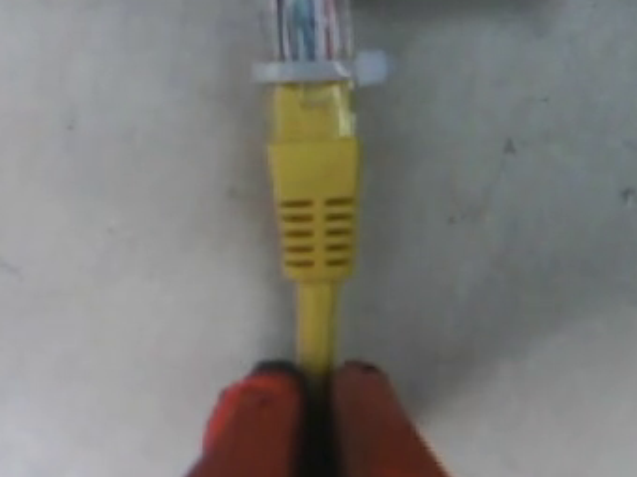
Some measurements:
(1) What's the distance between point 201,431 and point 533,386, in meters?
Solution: about 0.048 meters
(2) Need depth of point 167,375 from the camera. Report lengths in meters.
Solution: about 0.130 meters
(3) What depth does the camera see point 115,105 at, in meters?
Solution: about 0.126 meters
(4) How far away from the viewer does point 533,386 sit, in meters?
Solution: about 0.135 meters
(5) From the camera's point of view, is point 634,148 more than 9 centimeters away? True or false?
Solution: true
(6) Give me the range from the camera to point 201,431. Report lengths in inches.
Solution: about 5.2 inches
